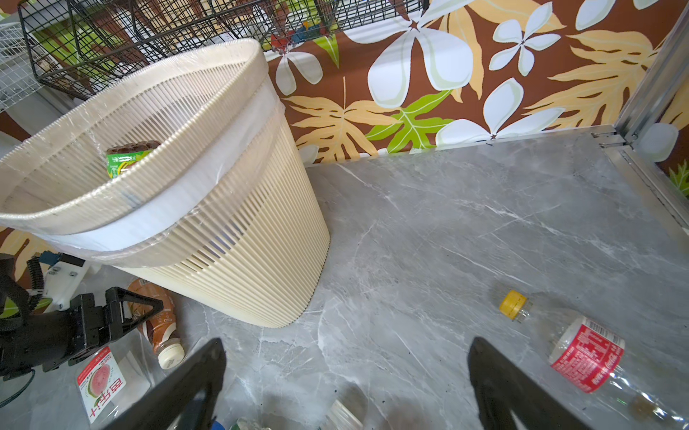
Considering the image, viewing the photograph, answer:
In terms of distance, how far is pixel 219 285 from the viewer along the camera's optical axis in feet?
0.800

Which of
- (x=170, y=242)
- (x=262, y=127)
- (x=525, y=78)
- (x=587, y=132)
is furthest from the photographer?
(x=587, y=132)

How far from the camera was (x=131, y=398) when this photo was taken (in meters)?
0.336

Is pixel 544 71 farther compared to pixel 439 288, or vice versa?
pixel 544 71

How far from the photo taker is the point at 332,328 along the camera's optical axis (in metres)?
0.358

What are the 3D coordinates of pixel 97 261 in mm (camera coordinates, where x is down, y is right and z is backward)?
(35, -196, -192)

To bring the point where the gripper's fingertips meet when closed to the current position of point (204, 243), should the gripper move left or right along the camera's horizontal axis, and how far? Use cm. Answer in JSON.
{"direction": "left", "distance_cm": 11.7}

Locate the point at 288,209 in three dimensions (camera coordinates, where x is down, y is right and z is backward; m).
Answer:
(-0.005, -0.067, -0.295)

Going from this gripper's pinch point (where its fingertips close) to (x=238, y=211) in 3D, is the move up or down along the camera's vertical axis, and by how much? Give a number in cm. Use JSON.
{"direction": "up", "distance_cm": 5.3}

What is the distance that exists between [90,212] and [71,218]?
1.2 cm

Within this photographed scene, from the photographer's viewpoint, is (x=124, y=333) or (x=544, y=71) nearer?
(x=124, y=333)

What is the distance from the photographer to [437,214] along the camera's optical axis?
42.6cm

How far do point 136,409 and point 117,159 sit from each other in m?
0.328

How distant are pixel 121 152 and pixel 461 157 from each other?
1.789 ft

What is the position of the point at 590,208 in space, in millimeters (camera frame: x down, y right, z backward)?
(-8, 373, -363)

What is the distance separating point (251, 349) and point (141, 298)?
0.194 metres

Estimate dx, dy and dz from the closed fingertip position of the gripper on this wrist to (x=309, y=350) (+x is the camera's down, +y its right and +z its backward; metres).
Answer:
(0.133, -0.049, -0.253)

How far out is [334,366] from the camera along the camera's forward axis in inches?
12.88

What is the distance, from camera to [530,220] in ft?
1.237

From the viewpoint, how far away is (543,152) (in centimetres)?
44.5

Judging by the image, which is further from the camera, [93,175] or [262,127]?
[93,175]

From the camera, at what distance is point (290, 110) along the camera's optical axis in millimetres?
536

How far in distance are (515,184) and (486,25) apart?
24.5cm

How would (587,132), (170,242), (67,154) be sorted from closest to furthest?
(170,242), (67,154), (587,132)

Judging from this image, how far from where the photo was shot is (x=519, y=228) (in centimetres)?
37.3

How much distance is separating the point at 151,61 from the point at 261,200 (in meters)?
0.483

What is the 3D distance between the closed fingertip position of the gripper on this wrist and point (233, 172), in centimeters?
16.6
